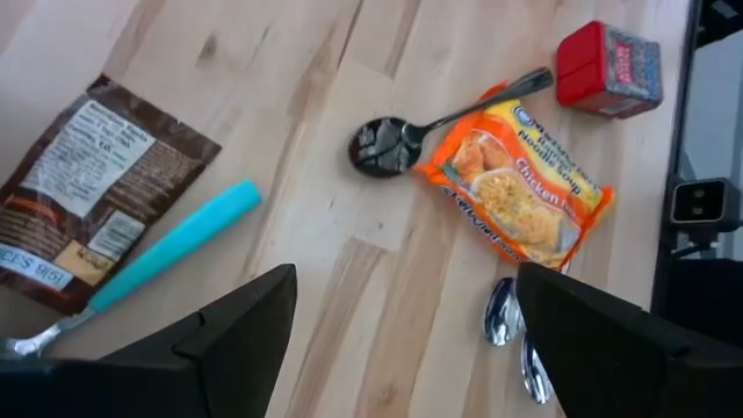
From which side should air be blown at the packet seen at (114, 161) to move it toward the photo's middle, right or left?
Options: left | right
left
Suppose the packet seen at (114, 161) stays put and the gripper edges right from the camera's view. Does the gap between them shrink?
Options: yes | no
no
